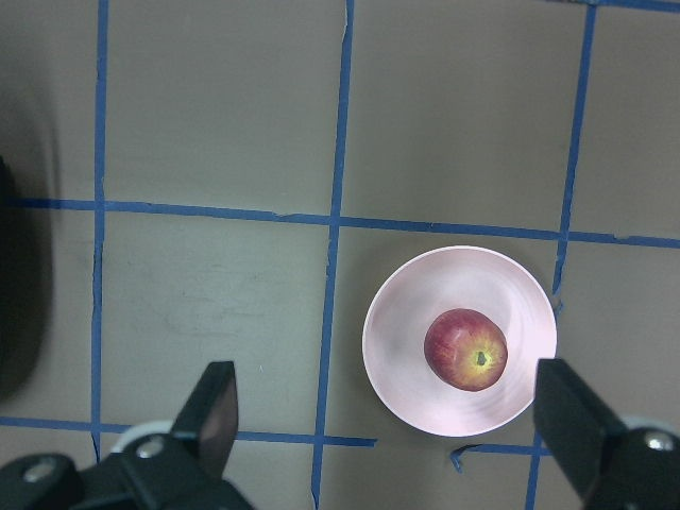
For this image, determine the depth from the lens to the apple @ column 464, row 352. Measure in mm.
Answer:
451
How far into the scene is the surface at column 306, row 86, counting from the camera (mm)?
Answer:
493
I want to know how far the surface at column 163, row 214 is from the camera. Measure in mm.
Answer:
504
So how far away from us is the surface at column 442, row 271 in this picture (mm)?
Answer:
510
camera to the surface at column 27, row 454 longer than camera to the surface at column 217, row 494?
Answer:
yes
